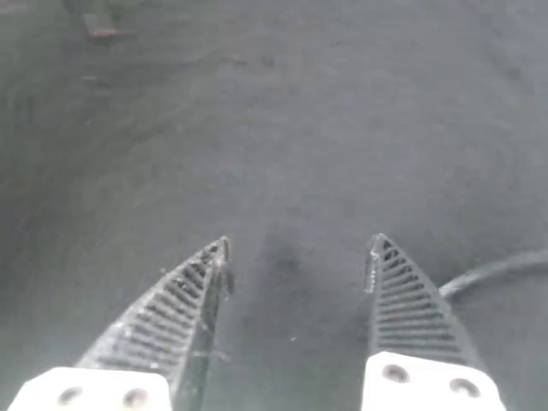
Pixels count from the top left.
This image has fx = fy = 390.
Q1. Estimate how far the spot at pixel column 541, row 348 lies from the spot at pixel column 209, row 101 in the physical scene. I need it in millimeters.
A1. 162

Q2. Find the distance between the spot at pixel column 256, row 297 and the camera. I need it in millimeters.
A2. 143

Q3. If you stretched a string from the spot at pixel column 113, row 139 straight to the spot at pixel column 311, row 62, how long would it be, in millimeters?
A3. 84

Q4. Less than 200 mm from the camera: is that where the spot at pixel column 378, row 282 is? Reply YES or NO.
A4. YES

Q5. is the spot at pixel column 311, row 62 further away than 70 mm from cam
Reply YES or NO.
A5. YES

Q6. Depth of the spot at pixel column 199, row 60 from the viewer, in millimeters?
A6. 154

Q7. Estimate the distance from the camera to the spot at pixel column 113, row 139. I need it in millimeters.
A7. 146

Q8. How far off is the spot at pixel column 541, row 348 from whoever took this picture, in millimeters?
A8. 152

